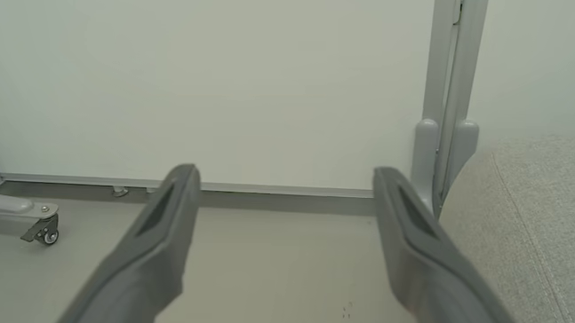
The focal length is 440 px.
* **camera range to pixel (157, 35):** 775 millimeters
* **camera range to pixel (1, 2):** 778 millimeters
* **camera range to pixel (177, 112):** 850 millimeters
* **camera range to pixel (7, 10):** 784 millimeters
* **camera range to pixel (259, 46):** 763 millimeters
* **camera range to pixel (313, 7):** 719 millimeters
